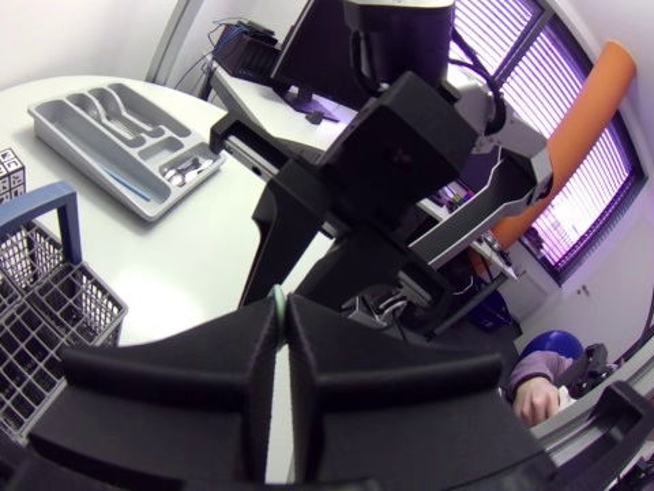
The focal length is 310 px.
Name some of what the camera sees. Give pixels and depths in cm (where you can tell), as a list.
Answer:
- grey drawer tray (82, 162): 37.3 cm
- utensil (279, 303)

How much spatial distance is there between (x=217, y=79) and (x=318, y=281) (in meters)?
1.39

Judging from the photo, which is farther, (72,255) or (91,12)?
(91,12)

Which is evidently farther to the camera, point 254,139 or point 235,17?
point 235,17

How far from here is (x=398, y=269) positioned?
157 mm

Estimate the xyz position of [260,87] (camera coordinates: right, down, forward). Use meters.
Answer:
(-0.286, -0.718, 1.256)

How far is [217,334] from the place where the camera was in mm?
61

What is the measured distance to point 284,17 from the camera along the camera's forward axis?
167.1 centimetres

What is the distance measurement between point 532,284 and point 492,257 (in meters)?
1.95

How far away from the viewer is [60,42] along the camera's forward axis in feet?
1.49

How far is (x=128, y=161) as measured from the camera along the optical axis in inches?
17.39

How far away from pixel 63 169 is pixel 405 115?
54.7cm

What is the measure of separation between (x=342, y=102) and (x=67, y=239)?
1406 millimetres

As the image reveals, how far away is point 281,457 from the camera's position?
315mm

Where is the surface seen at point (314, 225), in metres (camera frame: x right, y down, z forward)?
(-0.006, -0.009, 0.134)

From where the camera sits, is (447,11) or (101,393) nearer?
(101,393)

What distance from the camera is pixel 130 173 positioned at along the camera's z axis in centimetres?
45.2

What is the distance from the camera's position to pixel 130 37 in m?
0.74
